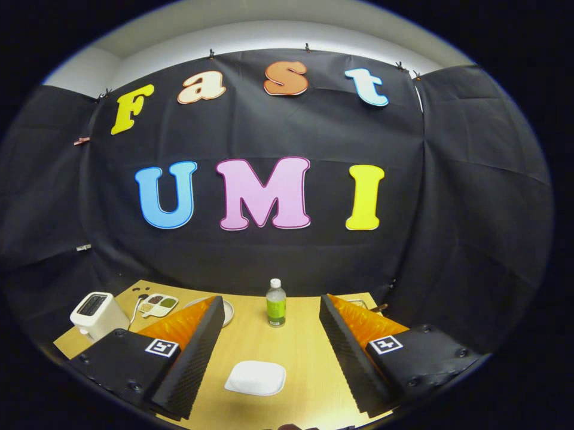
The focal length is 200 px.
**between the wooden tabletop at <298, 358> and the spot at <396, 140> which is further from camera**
spot at <396, 140>

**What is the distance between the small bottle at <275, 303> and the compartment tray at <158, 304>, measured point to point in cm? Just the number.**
53.0

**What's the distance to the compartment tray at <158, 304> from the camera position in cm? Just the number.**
60.8

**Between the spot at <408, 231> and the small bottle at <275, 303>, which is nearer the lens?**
small bottle at <275, 303>

